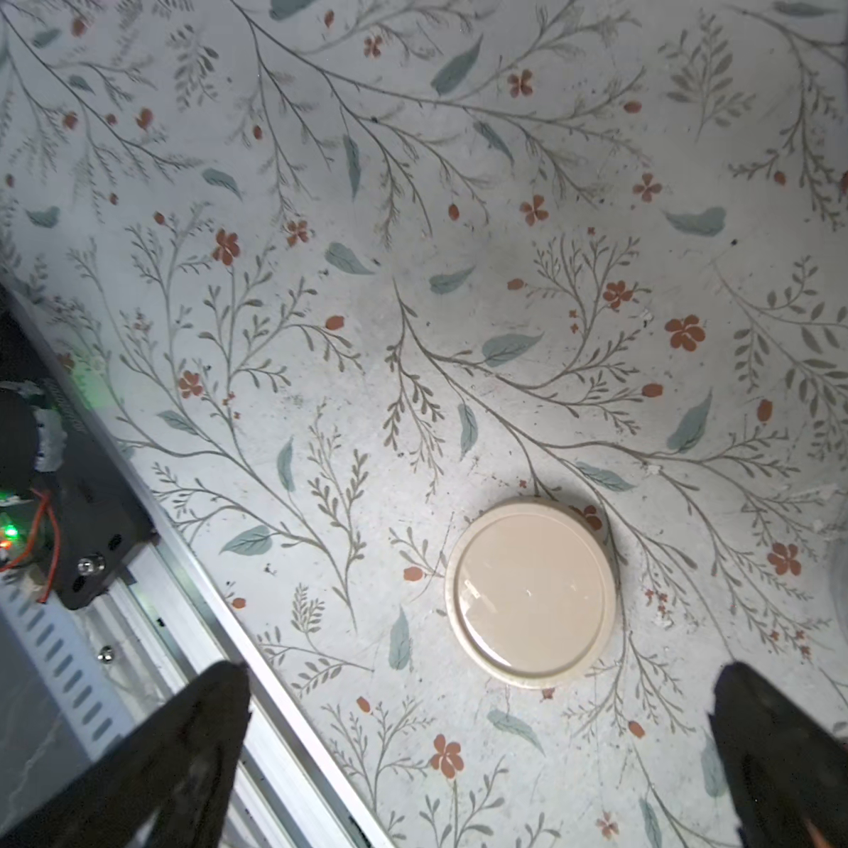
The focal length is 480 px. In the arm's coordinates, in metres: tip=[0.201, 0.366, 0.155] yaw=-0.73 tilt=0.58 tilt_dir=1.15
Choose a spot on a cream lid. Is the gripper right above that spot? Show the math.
Cream lid: at (531, 601)
Going straight down, the gripper lands at: (542, 562)
Gap right in the picture ≈ -0.006 m
Gap up in the picture ≈ -0.017 m
Picture right, in the arm's axes = (cos(yaw), sin(yaw)) = (cos(-0.73), sin(-0.73)) = (0.745, -0.667)
Picture up, in the arm's axes = (-sin(yaw), cos(yaw)) = (0.667, 0.745)
Move = gap right × picture right + gap up × picture up = -0.006 × (0.745, -0.667) + (-0.017) × (0.667, 0.745) = (-0.016, -0.009) m
New position = tip + move = (0.201, 0.366) + (-0.016, -0.009) = (0.185, 0.357) m
Distance to move = √((-0.016)² + (-0.009)²) = 0.018 m
Lined up (within 0.02 m)? 0.018 < 0.02, so yes
